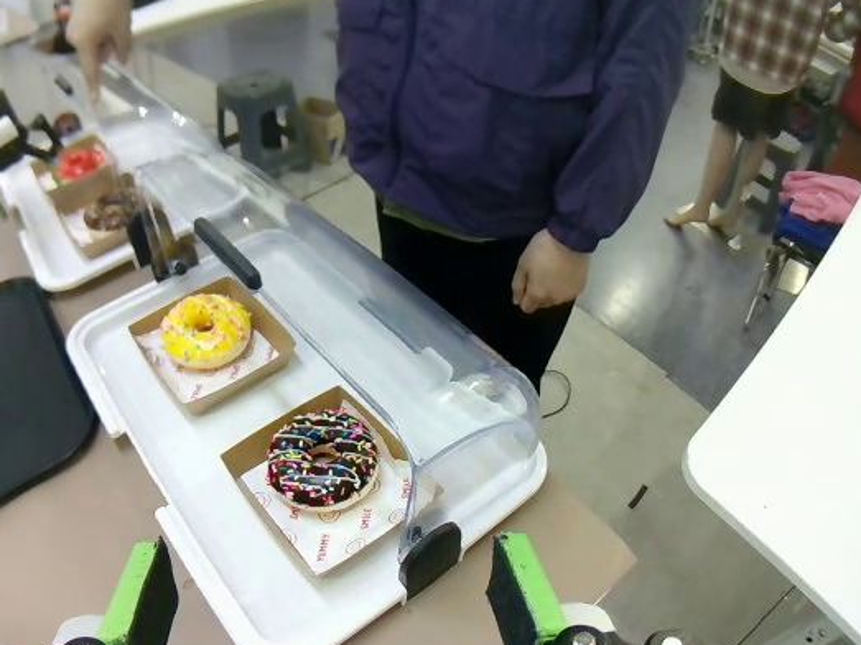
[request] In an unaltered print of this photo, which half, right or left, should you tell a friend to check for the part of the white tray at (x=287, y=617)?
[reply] left
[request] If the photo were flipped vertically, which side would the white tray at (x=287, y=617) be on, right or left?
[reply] left
